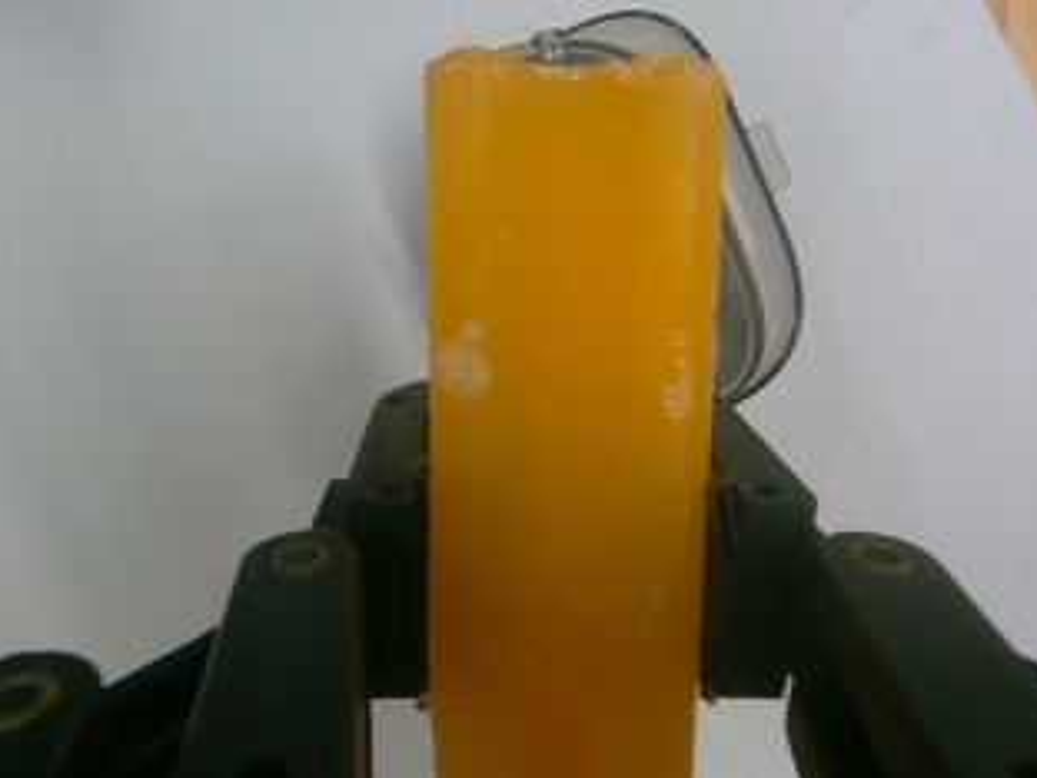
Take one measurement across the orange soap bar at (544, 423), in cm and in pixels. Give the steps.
True size ≈ 3.0 cm
Edges: (430, 423), (709, 423)
Size in pixels = 709 − 430 = 279 px
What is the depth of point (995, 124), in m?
0.279
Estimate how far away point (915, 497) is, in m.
0.256
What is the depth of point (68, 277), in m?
0.243
